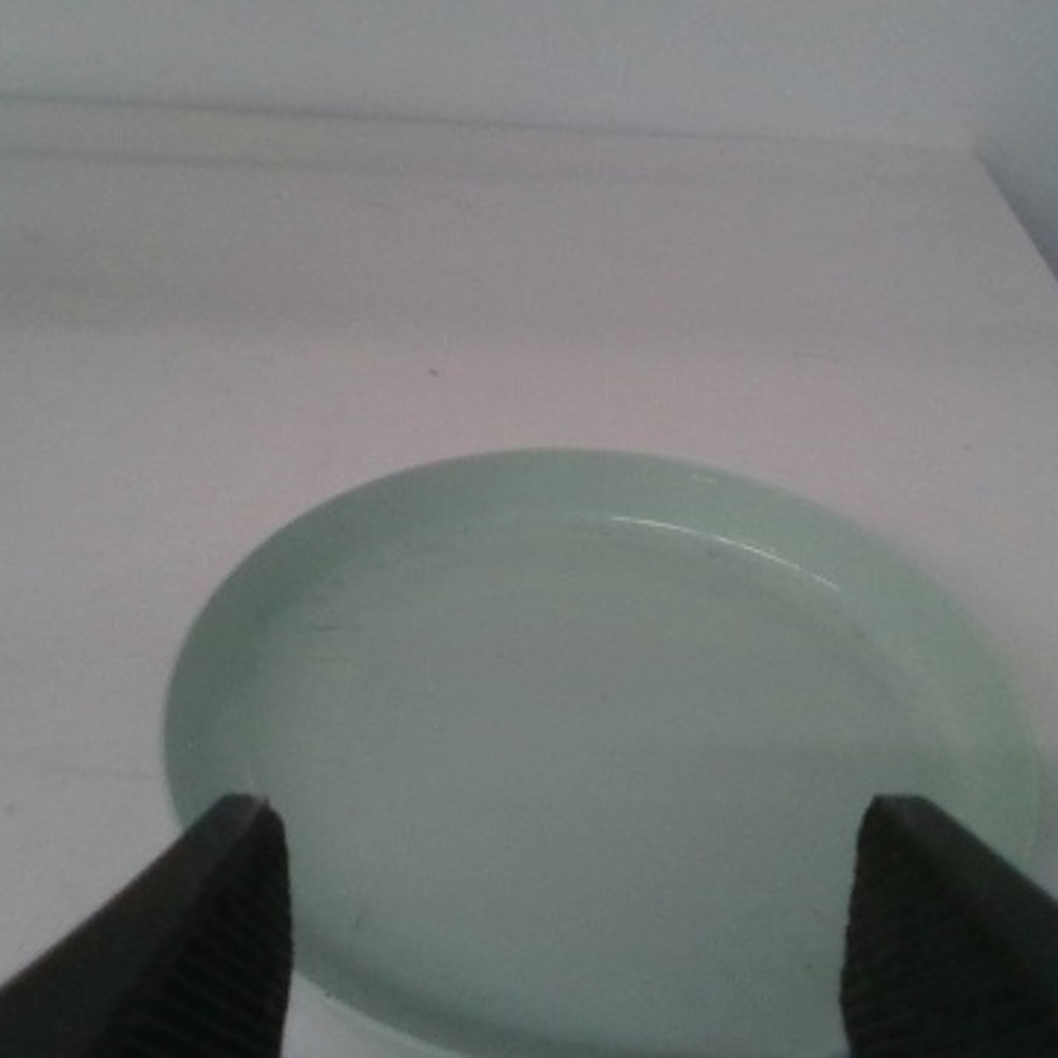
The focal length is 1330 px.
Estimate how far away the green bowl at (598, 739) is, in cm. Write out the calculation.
Physical span: about 18.8 cm
Edge pixels: (166, 753), (1035, 753)
Apparent span = 1035 - 166 = 869 px
Depth = focal length * physical span / apparent span = 1330 * 18.8 / 869 = 28.8 cm
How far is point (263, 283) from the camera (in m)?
0.47
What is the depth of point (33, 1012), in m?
0.08
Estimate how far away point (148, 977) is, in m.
0.08
